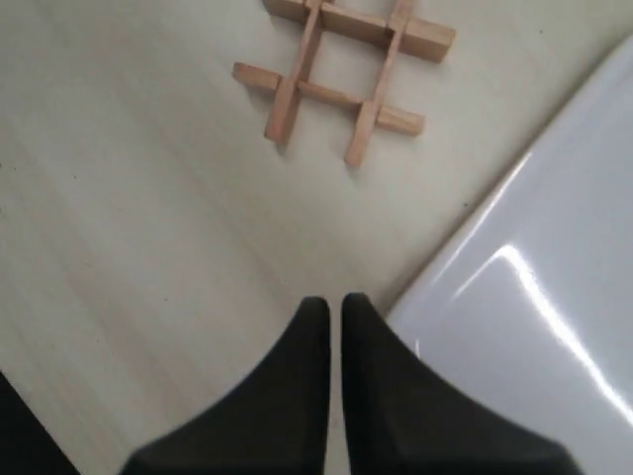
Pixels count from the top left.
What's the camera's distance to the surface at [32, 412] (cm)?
22.9 cm from the camera.
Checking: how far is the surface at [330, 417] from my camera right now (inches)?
Around 8.7 in.
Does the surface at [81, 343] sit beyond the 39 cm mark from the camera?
No.
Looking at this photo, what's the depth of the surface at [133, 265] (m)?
The camera is 0.220 m from the surface at [133, 265].
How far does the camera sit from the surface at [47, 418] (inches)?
Around 9.0 in.
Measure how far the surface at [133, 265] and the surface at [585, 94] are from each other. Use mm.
About 203 mm, straight-line.
